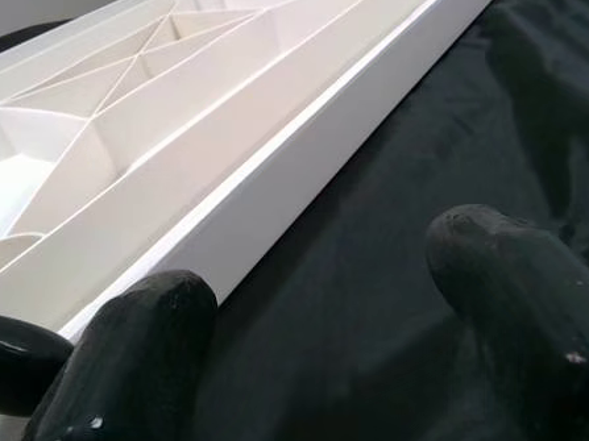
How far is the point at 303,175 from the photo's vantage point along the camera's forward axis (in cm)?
18.6

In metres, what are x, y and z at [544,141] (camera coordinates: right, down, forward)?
(0.097, -0.031, 0.210)

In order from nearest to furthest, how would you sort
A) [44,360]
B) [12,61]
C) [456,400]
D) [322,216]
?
[44,360]
[456,400]
[322,216]
[12,61]

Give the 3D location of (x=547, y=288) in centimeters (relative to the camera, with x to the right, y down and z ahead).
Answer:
(3.1, 0.8, 6.7)

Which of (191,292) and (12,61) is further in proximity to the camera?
(12,61)

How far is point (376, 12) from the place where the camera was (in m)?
0.28

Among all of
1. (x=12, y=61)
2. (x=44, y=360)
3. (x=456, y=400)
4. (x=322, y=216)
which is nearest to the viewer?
(x=44, y=360)

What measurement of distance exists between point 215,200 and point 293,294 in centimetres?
4.0

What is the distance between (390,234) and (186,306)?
0.11 m

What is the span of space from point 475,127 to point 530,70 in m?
0.06

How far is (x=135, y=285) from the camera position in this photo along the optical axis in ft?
0.37

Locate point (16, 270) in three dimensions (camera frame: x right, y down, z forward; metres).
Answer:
(-0.075, 0.013, 0.141)

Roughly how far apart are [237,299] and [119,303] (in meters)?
0.09

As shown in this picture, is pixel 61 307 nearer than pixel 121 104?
Yes

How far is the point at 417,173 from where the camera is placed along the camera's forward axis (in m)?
0.21

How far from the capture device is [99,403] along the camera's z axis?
61 mm

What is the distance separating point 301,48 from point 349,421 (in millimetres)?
161

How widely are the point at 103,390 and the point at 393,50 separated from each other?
0.634 ft

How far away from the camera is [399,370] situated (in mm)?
140

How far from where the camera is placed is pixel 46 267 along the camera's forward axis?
0.15 metres

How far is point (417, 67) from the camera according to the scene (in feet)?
0.81

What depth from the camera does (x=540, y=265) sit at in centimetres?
7.1

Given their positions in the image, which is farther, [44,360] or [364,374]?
[364,374]
